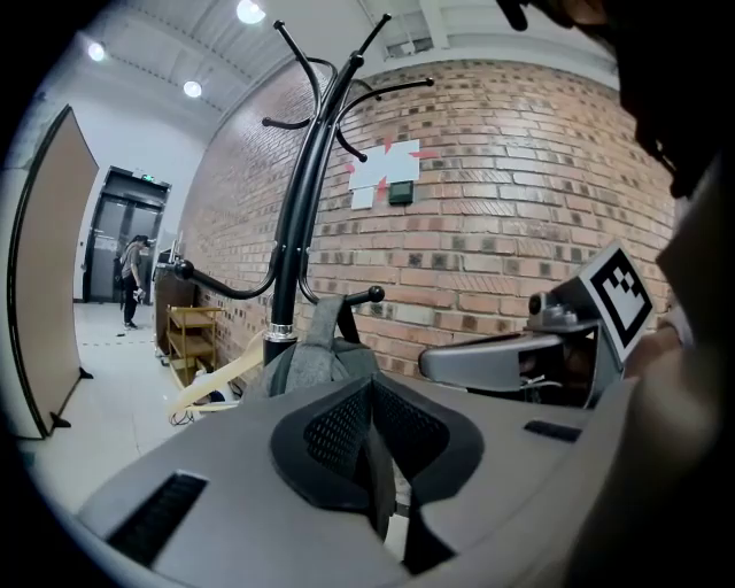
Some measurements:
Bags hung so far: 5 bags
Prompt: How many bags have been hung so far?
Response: 5 bags

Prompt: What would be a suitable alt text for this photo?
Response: A fisheye view from a gripper facing a black coat stand in front of a brick wall.

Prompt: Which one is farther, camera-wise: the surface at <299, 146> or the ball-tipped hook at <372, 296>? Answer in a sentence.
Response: Of the pair the surface at <299, 146> and the ball-tipped hook at <372, 296>, the one farther out is the surface at <299, 146>.

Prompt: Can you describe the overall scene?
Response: A wide-angle view from a gripper shows a black coat stand with a gray bag beside it, in front of a brick wall with white papers on it. To the left, a person stands near a doorway, with a tan partition panel closer to the camera. The room has a pale, shiny floor and bright round ceiling lights.

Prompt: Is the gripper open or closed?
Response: The gripper's dark jaws are slightly apart at the near end, so it is at least partly open.

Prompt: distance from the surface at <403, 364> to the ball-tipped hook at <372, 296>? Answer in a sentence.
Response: The 3D distance between the surface at <403, 364> and the ball-tipped hook at <372, 296> comes to 41.7 centimetres.

